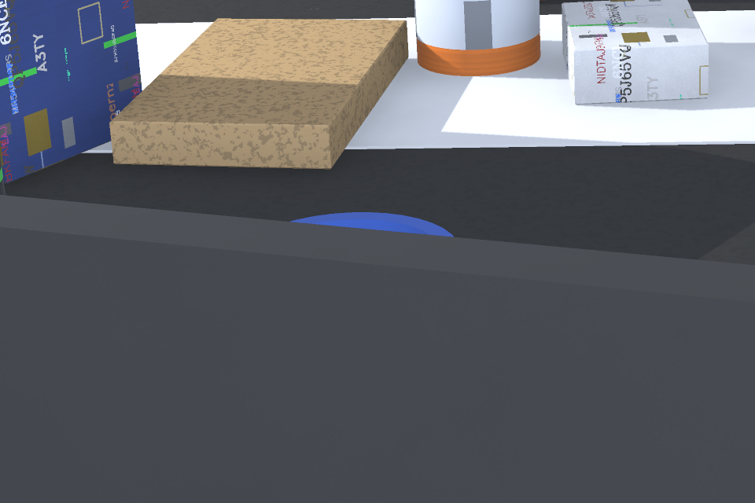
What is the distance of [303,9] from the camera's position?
1.27 metres

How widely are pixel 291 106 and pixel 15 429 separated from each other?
1.661 feet

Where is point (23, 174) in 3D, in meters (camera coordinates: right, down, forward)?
(-0.173, -0.038, 1.008)

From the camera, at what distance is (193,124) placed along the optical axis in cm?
100.0

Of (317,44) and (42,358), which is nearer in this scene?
(42,358)

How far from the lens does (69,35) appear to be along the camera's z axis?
3.326 feet

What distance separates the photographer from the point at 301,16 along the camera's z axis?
4.118 feet

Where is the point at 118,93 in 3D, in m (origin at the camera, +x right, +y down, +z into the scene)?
(-0.132, -0.081, 1.048)

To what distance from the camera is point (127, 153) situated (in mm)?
1014

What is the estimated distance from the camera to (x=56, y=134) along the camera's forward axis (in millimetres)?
1020

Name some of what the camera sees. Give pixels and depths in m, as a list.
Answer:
- box (634, 51): 1.052 m

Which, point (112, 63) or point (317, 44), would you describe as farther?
point (317, 44)

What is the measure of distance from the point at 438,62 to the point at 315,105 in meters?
0.13

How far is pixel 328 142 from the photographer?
988 mm

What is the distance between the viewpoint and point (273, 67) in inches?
42.46

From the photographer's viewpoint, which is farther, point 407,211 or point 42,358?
point 407,211

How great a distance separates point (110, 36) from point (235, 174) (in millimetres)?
103

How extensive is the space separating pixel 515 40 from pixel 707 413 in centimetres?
68.4
